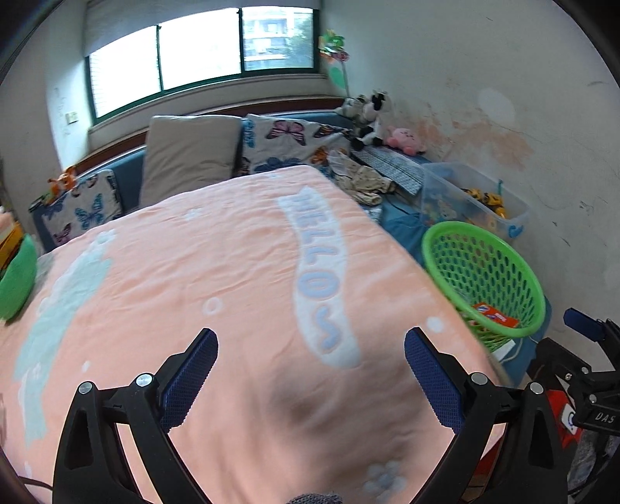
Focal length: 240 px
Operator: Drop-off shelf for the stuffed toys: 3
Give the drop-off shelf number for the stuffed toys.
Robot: Shelf 3
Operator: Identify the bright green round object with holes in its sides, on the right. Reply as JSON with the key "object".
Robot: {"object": "plastic basket"}
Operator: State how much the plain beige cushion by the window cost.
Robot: Can't tell from the photo.
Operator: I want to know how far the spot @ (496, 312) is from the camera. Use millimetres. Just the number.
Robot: 338
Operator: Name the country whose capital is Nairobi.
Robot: Kenya
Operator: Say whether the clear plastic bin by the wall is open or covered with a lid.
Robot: The clear plastic bin is open, with no lid on it.
